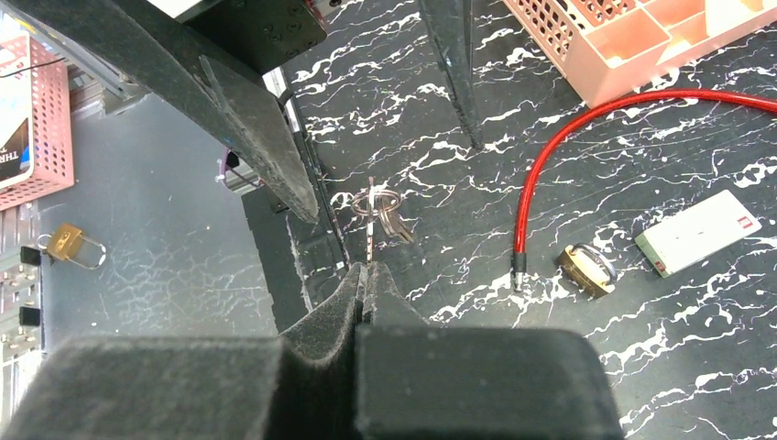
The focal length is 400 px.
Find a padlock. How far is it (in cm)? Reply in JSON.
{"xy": [66, 242], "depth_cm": 65.6}
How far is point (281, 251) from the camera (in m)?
0.587
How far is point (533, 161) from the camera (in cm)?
55.4
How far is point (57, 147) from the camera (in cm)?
70.1
